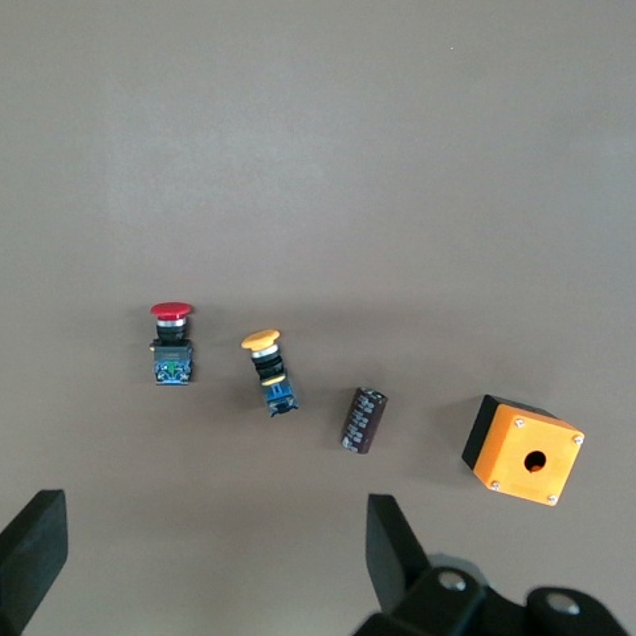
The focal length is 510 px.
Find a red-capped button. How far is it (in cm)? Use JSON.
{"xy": [164, 310], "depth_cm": 49.5}
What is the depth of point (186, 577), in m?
0.574
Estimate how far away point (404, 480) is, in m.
0.552
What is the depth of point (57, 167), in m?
0.492
